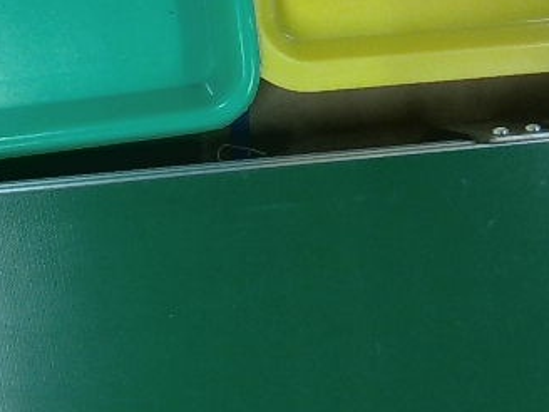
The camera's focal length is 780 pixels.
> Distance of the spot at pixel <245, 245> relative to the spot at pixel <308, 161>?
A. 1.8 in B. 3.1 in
A
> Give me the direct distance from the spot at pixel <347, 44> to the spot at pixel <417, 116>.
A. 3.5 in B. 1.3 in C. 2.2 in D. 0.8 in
C
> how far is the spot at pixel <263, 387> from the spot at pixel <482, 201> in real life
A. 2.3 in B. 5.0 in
B
